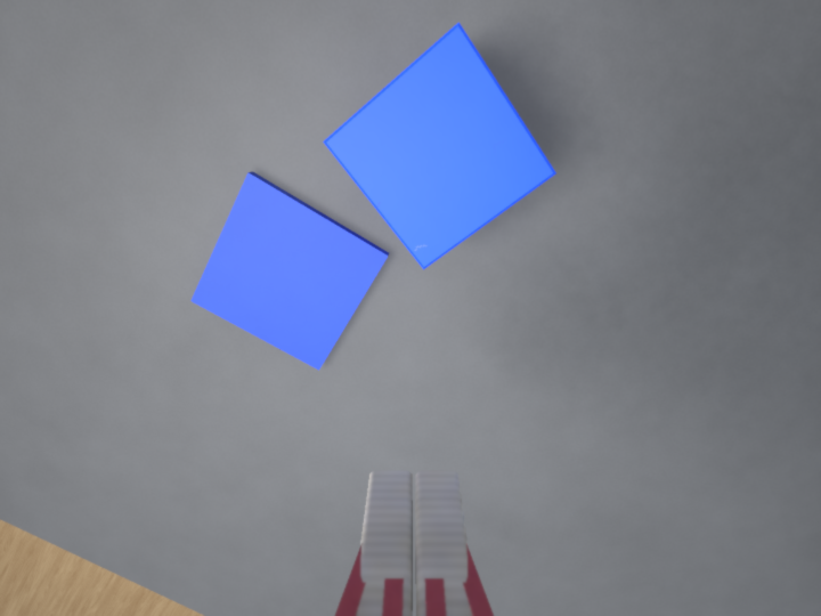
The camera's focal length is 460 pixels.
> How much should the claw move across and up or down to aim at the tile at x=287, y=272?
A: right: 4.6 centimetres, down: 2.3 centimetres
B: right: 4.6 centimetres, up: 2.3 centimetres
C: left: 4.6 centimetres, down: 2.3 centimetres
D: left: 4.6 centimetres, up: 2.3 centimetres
D
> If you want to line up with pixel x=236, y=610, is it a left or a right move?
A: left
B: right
A
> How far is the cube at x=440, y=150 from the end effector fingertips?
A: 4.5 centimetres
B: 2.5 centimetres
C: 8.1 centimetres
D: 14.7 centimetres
C
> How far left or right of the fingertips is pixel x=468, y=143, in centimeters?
Right: 1.3 centimetres
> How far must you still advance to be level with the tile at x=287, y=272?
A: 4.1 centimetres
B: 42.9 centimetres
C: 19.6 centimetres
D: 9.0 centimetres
D
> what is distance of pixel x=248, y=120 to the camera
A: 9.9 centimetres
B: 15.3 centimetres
B
